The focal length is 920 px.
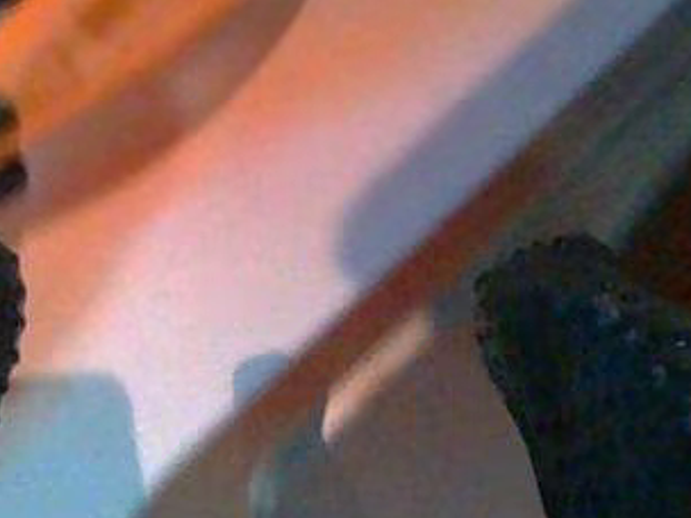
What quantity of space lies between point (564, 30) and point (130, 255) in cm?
15.5

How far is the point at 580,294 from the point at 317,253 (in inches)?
6.72

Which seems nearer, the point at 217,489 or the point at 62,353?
the point at 217,489

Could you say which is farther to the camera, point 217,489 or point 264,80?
point 264,80

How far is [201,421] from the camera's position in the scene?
0.23 meters

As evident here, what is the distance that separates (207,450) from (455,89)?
0.479ft

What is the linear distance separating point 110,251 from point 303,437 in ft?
0.41

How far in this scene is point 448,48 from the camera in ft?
1.04

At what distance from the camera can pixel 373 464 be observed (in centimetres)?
19.2

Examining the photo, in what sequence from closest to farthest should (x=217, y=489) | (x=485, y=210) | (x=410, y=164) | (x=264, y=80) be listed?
(x=217, y=489)
(x=485, y=210)
(x=410, y=164)
(x=264, y=80)

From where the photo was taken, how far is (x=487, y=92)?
0.936 ft

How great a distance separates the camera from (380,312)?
0.22 metres

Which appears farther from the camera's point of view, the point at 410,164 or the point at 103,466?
the point at 410,164

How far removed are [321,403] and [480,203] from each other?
0.218ft

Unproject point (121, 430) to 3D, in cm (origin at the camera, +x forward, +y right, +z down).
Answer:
(23.3, -5.8, 4.4)

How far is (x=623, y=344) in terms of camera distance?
0.264 ft

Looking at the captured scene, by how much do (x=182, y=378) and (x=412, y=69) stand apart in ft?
0.46

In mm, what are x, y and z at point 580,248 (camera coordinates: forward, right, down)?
(99, 24, -1)

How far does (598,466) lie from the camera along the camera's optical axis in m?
0.08

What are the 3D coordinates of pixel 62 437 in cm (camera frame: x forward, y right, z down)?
(23.9, -7.6, 4.8)

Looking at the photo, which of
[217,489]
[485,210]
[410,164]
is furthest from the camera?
[410,164]

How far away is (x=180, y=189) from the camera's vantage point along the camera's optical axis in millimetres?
311

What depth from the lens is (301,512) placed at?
188mm
